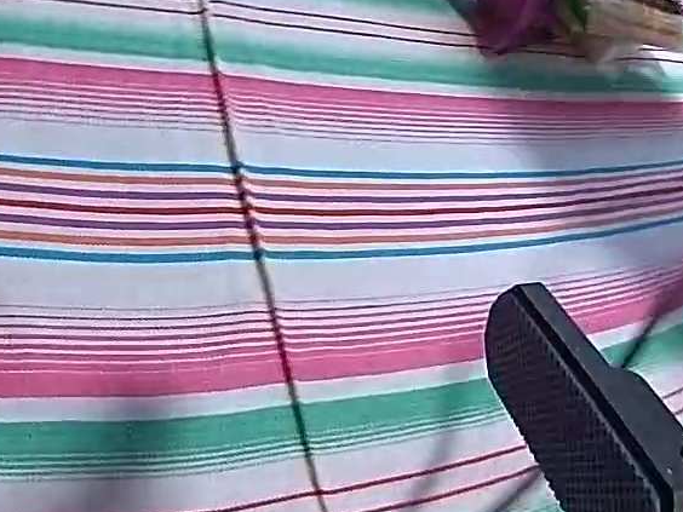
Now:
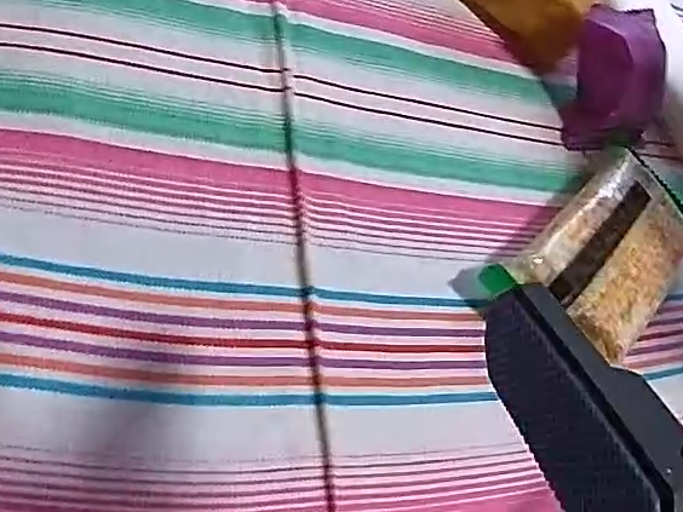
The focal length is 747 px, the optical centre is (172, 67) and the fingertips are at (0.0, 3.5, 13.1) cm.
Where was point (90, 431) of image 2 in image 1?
[56, 289]
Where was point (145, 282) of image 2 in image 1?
[95, 166]
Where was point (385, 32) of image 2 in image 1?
out of view
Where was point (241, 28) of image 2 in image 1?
out of view
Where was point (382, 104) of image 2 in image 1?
[294, 20]
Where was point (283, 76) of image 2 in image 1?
[202, 2]
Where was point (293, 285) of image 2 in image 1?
[225, 163]
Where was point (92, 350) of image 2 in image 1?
[52, 222]
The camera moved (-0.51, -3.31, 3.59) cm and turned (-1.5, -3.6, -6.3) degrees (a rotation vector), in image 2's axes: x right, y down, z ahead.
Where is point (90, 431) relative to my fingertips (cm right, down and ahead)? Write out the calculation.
Match in image 1: (56, 289)
Lens distortion: too large to triangulate
Depth ≈ 15.7 cm
Right of the camera ≈ -1.9 cm
Down from the camera ≈ 8.4 cm
From the fingertips = (right, down, depth) − fingertips = (-1.9, 8.4, 15.7) − (0.0, 3.5, 13.1) = (-1.9, 4.9, 2.6) cm
Between the fingers? no
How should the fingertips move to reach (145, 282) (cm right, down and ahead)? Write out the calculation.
Match in image 1: (95, 166)
Lens distortion: small
Corrected for the turn = (95, 166) rotated by (1.5, 3.6, 6.3) degrees = (133, 139)
Disparity in y = 139 − 282 = -143 px
Pixels from centre = 139 − 67 = 72 px
Depth = (focal length × move down − pixels from centre × move ahead) ÷ disparity = (747 × (-3.31) − 72 × 3.59) ÷ (-143) = (-2472.57 − 258.48) ÷ (-143) = -2731.05 ÷ (-143) = 19.1 cm
Right of the camera ≈ -0.7 cm
Down from the camera ≈ 5.7 cm
From the fingertips = (right, down, depth) − fingertips = (-0.7, 5.7, 19.1) − (0.0, 3.5, 13.1) = (-0.7, 2.2, 6.0) cm
Between the fingers? no
